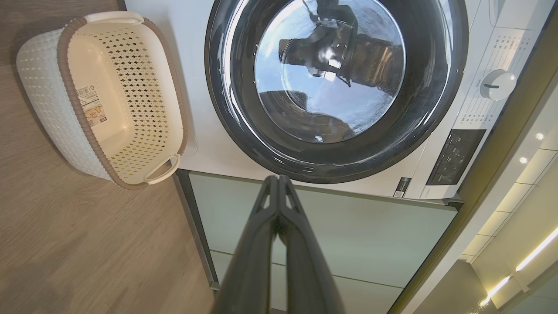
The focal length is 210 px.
| true distance the spot at pixel column 443, row 91 to the spot at pixel column 357, row 239 | 47.0 cm. |
| measured depth of the spot at pixel column 145, row 148 | 51.8 cm. |
| camera range to the spot at pixel column 51, row 115 | 29.2 cm. |
| spatial distance the spot at pixel column 51, row 115 to the spot at pixel column 359, row 271 | 87.6 cm. |
| camera range to the spot at pixel column 162, row 264 | 71.9 cm. |
| farther target (the spot at pixel column 359, row 271, the spot at pixel column 86, row 186) | The spot at pixel column 359, row 271. |
| range to the spot at pixel column 443, row 91 | 38.2 cm. |
| the spot at pixel column 357, row 239 depth (from camera) | 65.5 cm. |
